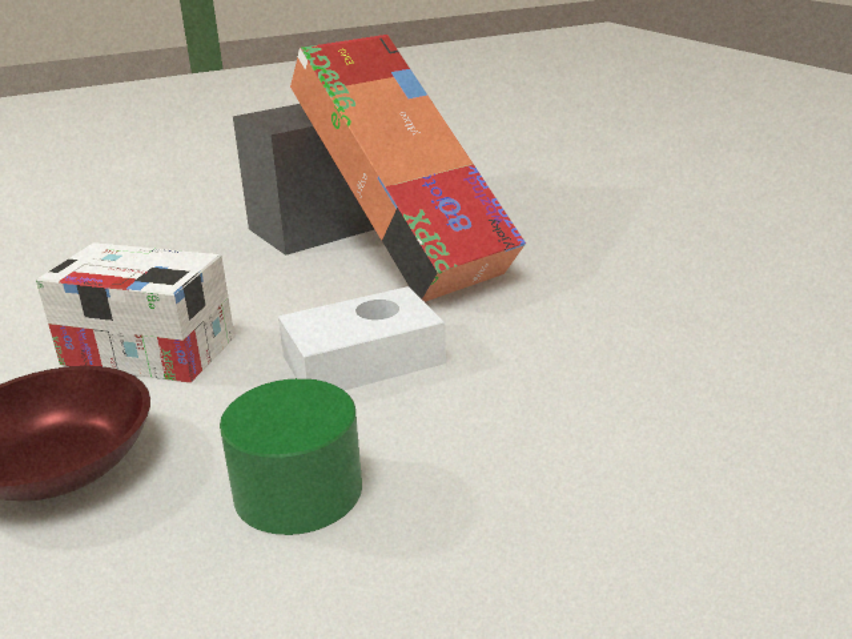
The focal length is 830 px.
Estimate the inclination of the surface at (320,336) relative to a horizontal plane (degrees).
0
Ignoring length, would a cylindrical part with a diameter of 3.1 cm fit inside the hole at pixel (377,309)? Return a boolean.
false
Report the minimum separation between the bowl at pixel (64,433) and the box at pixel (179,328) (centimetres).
2.6
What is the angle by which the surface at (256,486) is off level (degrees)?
90
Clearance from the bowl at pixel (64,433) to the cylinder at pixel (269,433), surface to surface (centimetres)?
3.5
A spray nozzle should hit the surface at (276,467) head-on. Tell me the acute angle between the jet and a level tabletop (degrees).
0
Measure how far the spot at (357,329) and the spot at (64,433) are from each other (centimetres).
12.6
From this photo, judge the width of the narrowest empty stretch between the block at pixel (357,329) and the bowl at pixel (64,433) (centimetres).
6.3
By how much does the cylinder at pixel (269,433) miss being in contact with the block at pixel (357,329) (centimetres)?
3.6
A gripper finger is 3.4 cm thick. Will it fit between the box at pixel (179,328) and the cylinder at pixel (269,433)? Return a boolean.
true
